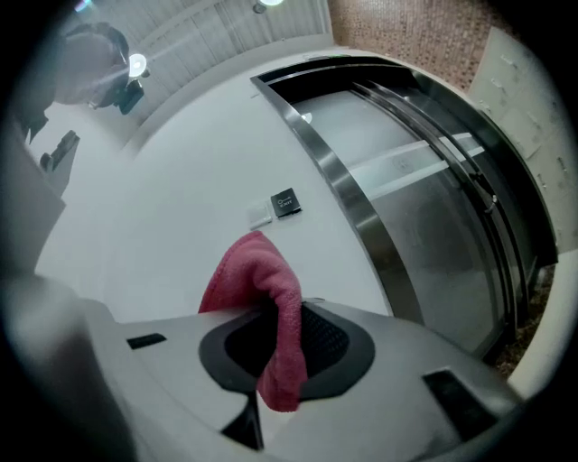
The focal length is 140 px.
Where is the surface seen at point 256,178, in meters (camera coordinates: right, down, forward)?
(-0.134, -0.195, 0.524)

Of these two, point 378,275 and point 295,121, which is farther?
point 295,121

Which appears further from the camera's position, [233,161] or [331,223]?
[233,161]

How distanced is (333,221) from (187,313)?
0.650 meters

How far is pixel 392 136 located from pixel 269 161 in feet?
2.612

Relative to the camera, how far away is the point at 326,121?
2.628 ft

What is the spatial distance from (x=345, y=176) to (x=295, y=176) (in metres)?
0.177

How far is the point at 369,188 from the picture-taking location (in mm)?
581

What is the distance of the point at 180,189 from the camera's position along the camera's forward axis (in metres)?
0.652

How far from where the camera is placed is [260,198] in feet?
1.599

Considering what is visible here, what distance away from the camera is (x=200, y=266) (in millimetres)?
460

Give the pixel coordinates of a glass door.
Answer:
[424, 181]

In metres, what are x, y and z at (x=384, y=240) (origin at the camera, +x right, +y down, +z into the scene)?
(0.245, 0.036, 0.312)

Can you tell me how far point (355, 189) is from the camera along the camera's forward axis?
0.371 metres

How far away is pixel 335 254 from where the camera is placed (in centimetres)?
36.3

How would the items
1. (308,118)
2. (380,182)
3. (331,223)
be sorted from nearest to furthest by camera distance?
1. (331,223)
2. (380,182)
3. (308,118)

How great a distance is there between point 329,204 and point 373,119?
88.7 cm

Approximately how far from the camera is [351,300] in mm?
314
